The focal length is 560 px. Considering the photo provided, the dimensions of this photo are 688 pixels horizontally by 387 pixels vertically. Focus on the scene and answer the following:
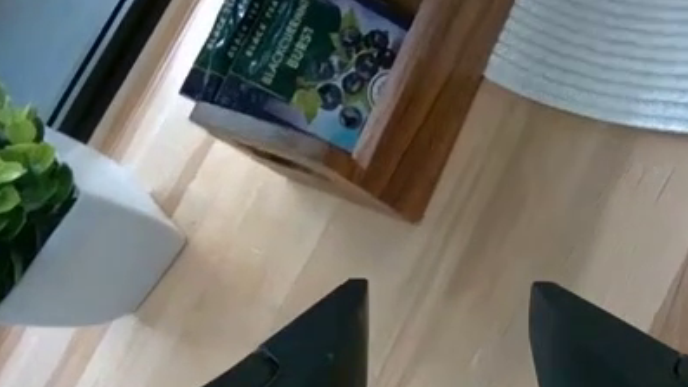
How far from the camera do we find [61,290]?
250mm

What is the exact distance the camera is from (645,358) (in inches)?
2.74

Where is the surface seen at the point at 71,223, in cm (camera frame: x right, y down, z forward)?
(-10.6, 1.2, 23.3)

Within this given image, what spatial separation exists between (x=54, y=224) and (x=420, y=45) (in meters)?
0.156

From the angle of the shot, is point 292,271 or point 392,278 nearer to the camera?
point 392,278

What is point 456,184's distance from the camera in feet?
0.746

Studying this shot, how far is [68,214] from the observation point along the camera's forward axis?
0.229 m

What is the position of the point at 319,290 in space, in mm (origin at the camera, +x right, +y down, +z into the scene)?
(-10, 42, 245)

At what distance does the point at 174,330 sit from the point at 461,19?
19.5 centimetres

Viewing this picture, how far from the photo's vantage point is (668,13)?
0.203m

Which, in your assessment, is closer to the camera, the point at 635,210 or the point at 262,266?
the point at 635,210

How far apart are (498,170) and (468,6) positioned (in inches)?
2.55

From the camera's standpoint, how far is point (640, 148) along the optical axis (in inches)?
7.63

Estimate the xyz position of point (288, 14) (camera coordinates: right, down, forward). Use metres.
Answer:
(-0.020, -0.068, 0.220)

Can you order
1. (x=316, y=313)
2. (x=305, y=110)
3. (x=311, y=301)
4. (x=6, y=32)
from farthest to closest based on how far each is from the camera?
1. (x=6, y=32)
2. (x=311, y=301)
3. (x=305, y=110)
4. (x=316, y=313)

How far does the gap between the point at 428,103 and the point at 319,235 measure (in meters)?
0.080

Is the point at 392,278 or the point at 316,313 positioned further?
the point at 392,278

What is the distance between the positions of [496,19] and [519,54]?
18mm

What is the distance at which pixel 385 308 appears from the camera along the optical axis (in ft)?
0.740

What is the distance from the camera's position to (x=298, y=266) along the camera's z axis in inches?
10.00

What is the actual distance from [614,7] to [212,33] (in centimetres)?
15.9

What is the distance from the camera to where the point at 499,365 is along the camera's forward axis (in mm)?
195

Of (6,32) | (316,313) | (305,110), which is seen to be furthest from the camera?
(6,32)
